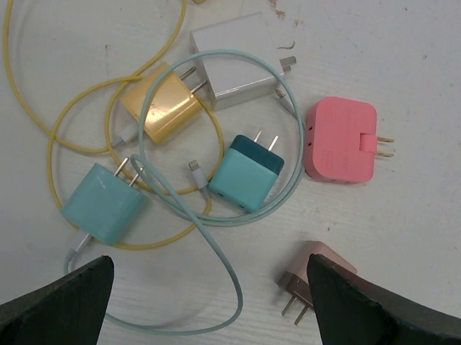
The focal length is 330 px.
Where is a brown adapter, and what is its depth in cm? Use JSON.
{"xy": [295, 283], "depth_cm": 23.6}
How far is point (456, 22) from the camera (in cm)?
29.5
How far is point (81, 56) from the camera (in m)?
0.246
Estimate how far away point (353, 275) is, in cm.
11.6
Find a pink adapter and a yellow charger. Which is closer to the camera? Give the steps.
Pink adapter: pixel (341, 140), depth ≈ 25.5 cm
Yellow charger: pixel (174, 108), depth ≈ 22.6 cm
Comparison: 22.6 < 25.5
Closer to the camera: yellow charger
